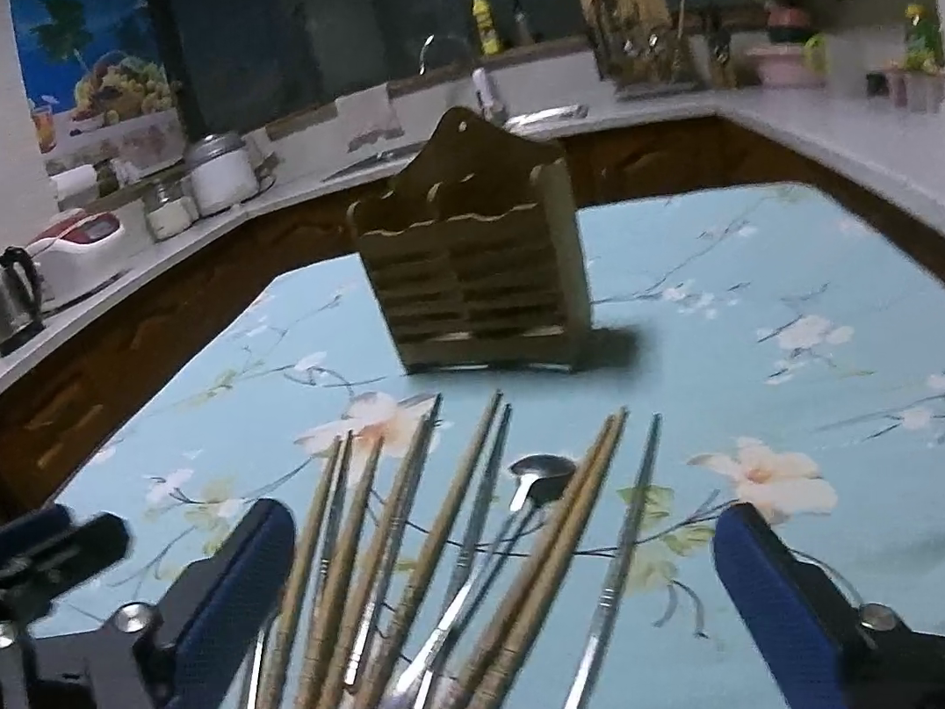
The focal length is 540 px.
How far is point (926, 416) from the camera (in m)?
0.230
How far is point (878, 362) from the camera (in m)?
0.282
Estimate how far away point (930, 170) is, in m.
0.430
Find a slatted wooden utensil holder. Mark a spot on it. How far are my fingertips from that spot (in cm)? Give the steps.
Where the fingertips would meet: pixel (505, 501), depth ≈ 12.9 cm
Slatted wooden utensil holder: pixel (472, 247), depth ≈ 34.1 cm
Forward = object depth - fingertip depth = 34.1 - 12.9 = 21.2 cm
Right of the fingertips ≈ -1.9 cm
Down from the fingertips ≈ -10.3 cm
Total distance = √(forward² + right² + down²) = √(21.2² + (-1.9)² + (-10.3)²) = 23.6 cm
